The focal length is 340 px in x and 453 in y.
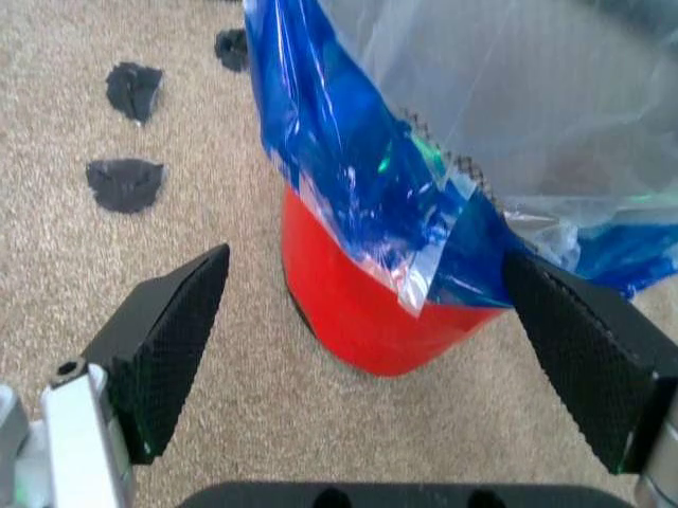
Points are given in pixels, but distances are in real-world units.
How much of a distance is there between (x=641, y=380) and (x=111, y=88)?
41.8 centimetres

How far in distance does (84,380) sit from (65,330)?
0.239m

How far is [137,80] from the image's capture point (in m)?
0.351

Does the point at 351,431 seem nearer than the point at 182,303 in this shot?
No

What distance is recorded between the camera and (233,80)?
1.280ft

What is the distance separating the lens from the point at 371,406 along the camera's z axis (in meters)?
0.288

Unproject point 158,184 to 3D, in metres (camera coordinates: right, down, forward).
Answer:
(-0.164, -0.050, 0.315)

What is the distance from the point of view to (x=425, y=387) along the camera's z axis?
0.306 meters

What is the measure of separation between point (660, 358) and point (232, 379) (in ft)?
0.832

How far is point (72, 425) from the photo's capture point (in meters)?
0.062

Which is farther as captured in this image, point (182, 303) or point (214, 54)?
point (214, 54)

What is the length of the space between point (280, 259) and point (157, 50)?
0.769 ft

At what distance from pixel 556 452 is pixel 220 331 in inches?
12.21

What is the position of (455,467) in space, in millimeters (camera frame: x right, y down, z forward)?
(98, 131, 284)

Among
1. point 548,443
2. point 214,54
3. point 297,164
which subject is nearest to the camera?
point 297,164

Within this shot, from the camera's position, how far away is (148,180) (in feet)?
1.028

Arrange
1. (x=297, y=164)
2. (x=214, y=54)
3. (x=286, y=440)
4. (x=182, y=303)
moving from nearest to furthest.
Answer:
(x=182, y=303) < (x=297, y=164) < (x=286, y=440) < (x=214, y=54)

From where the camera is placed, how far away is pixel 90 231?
283 millimetres

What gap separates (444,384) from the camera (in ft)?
1.024

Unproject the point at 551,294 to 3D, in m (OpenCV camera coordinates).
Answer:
(0.061, 0.008, 0.097)

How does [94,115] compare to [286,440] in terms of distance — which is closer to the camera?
[286,440]

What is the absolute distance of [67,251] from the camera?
0.273 metres

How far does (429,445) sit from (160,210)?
28.0 centimetres
